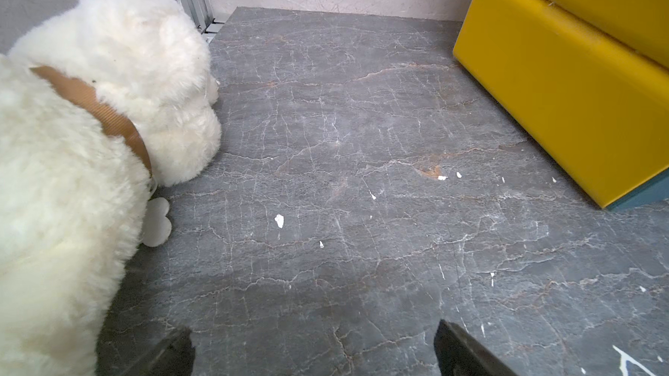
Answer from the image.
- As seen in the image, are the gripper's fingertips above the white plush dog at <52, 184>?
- No.
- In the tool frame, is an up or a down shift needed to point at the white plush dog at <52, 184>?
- It's up in the gripper's frame.
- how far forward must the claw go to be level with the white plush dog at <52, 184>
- Estimated 1.3 inches.
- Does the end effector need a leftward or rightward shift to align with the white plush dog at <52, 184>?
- left
